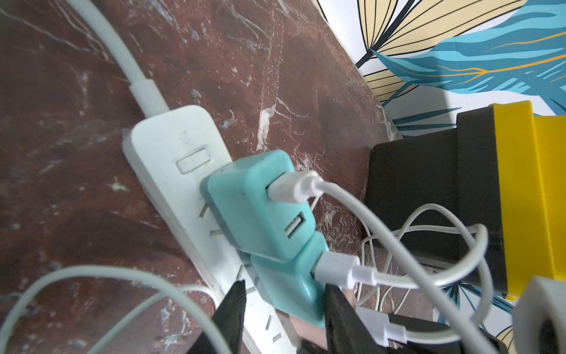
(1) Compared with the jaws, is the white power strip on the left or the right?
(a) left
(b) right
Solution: (a)
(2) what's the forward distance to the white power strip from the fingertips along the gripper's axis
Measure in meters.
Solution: 0.03 m.
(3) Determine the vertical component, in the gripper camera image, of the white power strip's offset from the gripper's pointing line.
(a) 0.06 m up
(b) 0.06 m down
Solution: (a)
